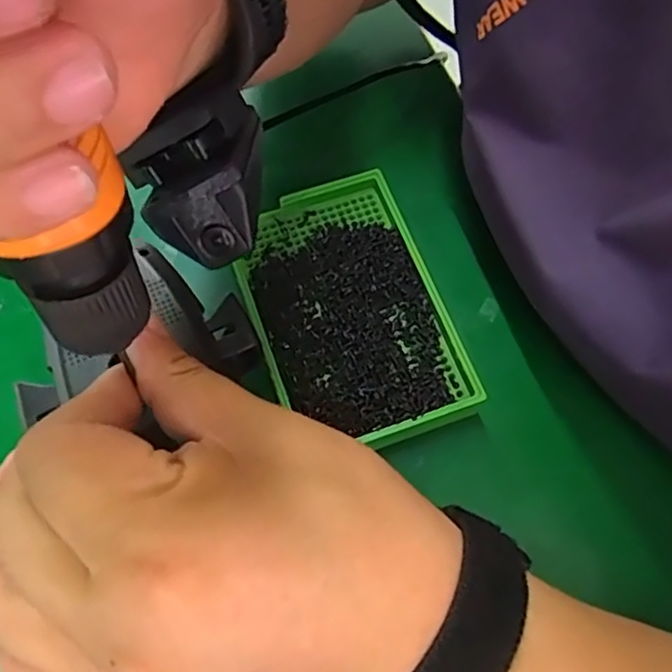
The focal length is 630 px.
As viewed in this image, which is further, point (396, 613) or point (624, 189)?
point (624, 189)

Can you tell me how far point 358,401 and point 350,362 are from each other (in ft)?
0.065

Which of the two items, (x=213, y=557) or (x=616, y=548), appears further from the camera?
(x=616, y=548)

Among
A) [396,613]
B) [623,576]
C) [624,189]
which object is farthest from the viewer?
[623,576]

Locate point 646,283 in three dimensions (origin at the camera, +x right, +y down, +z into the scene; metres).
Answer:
(0.117, -0.020, 0.236)

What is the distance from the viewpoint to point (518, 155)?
0.278 meters

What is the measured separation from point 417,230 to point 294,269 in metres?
0.080

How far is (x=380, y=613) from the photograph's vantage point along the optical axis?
158 millimetres

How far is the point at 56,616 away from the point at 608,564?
0.270 meters

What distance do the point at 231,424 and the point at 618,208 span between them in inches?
7.03

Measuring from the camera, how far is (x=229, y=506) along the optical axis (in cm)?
14.6

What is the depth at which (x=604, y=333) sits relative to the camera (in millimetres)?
255

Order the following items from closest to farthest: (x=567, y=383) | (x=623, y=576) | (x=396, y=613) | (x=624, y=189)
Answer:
(x=396, y=613), (x=624, y=189), (x=623, y=576), (x=567, y=383)

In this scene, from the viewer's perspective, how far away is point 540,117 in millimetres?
266

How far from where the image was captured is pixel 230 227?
0.190m

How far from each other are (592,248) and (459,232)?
10.8 centimetres

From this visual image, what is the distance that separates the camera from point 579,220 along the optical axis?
0.265 m

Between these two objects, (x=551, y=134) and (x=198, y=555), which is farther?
(x=551, y=134)

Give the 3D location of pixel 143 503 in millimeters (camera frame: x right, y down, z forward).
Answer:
(-43, 38, 140)

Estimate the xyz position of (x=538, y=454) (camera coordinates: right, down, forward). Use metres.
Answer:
(0.116, 0.068, 0.359)

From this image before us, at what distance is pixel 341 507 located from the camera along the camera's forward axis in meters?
0.159

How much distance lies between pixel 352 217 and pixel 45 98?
0.820 feet

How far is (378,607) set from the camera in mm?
158
